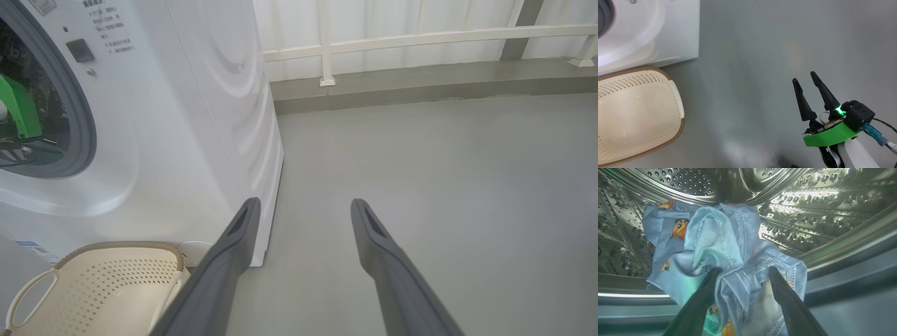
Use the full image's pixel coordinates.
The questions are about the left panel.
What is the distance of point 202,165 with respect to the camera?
0.316 metres

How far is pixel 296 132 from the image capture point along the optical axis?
1.002m

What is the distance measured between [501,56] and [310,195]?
49.04 inches

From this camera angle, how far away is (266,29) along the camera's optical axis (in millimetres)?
1017

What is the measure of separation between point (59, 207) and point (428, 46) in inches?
57.50

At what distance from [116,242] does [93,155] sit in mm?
214

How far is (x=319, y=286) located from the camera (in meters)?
0.486

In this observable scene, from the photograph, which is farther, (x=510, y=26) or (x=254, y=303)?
(x=510, y=26)

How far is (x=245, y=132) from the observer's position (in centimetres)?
45.7

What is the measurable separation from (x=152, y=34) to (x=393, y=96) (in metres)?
1.029

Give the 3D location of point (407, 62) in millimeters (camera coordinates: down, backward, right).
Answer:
(-623, -1139, 547)

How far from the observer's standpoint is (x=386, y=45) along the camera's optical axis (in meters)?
1.022

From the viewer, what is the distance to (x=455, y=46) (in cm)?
107.7

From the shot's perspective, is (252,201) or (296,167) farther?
(296,167)

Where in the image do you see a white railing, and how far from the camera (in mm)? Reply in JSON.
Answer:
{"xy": [420, 37], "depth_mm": 992}

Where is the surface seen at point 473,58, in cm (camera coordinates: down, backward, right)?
(-64.1, -110.8, 87.3)

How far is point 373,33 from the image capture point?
1.016m

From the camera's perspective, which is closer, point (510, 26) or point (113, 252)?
point (113, 252)
